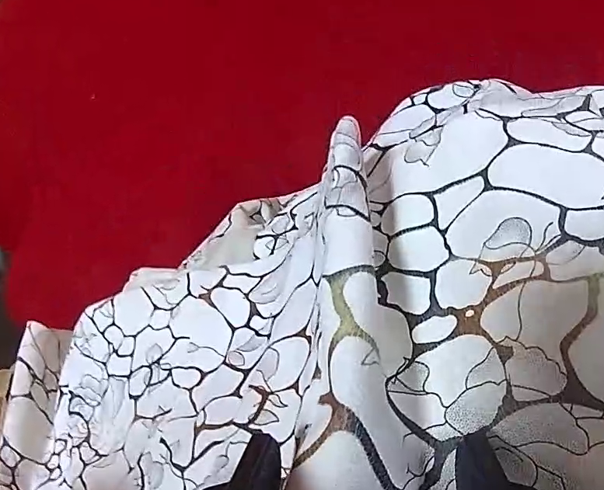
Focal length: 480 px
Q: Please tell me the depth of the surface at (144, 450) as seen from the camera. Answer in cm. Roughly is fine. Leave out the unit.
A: 21
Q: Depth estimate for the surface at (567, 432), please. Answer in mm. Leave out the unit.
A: 94
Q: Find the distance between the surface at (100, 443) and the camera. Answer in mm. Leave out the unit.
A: 248
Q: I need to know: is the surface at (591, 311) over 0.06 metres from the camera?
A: Yes
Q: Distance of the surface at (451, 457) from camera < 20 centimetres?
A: Yes
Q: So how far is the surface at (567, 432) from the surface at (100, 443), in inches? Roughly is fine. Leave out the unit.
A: 10
